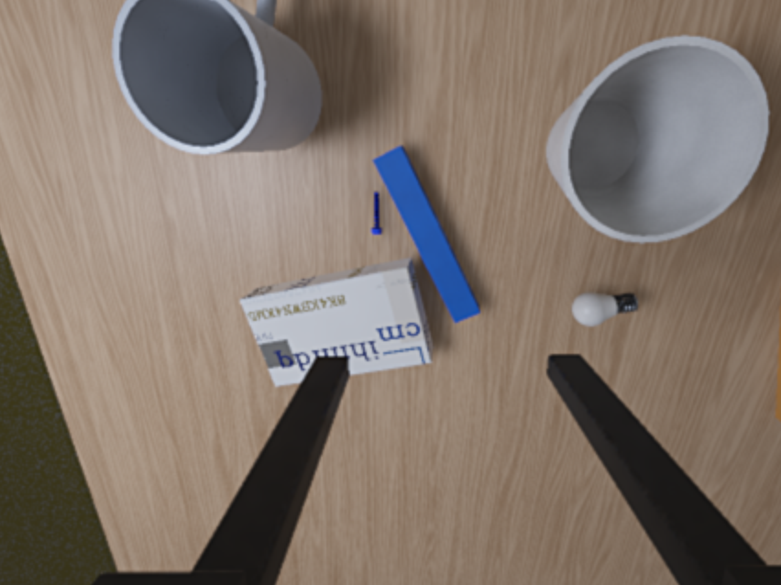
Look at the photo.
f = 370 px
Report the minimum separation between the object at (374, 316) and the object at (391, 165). ~1.0 cm
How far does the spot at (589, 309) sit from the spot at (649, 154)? ~10.1 cm
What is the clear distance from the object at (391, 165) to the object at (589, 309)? ~6.5 cm
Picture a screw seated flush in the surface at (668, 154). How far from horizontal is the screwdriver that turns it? ~9°
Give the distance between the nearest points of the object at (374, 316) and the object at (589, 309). ~10.5 cm
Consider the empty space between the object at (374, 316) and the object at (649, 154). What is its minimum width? ~10.6 cm
